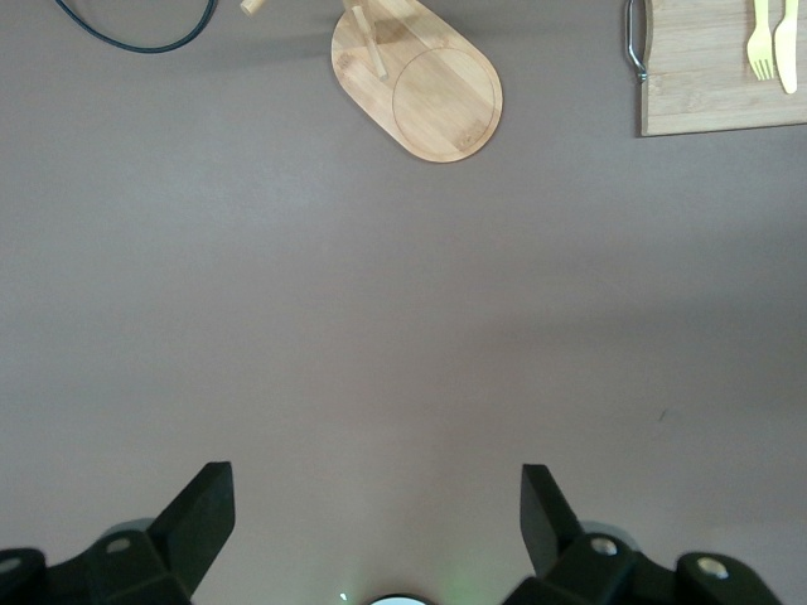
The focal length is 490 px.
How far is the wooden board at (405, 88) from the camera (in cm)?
55.1
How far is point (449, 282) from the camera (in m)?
0.619
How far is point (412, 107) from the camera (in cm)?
57.2
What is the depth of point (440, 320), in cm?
62.9
